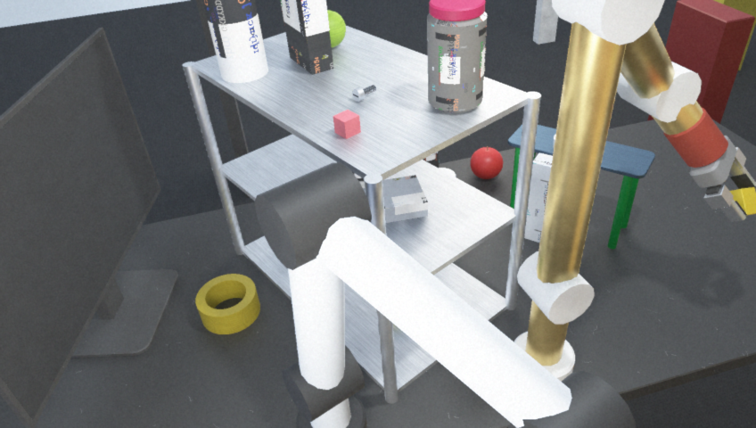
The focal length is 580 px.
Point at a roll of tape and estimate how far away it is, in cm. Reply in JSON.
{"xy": [224, 292], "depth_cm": 112.1}
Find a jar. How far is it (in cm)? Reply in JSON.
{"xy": [456, 54], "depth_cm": 72.7}
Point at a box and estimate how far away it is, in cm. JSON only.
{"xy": [404, 199], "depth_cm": 93.6}
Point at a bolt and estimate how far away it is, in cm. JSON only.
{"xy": [361, 94], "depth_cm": 81.9}
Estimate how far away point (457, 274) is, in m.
1.13
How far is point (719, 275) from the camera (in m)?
1.10
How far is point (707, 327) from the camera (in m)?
1.00
